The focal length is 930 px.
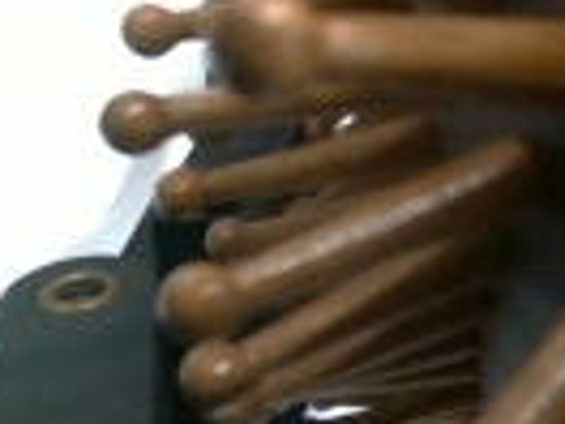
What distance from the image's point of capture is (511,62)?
6.1cm

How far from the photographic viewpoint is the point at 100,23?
1.052 feet

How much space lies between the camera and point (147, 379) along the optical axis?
0.08m

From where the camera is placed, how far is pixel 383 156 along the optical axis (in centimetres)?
9.2

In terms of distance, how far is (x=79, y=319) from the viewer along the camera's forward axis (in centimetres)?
8.6

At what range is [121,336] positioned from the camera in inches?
3.29

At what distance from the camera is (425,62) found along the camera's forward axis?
0.197ft

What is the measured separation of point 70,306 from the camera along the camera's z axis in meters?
0.09

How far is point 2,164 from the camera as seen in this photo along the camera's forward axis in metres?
0.27
